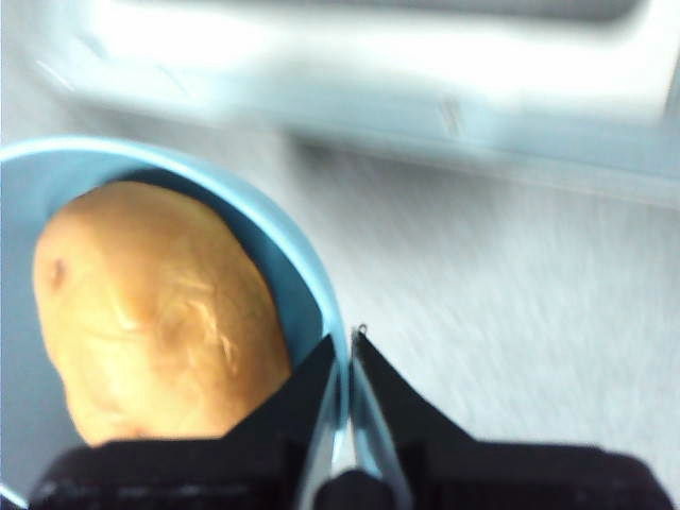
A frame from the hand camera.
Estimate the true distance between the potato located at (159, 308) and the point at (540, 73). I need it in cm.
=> 17.1 cm.
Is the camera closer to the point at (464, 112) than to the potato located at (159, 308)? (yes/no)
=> No.
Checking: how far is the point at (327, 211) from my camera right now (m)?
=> 0.247 m.
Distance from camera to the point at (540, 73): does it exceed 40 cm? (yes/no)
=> No.
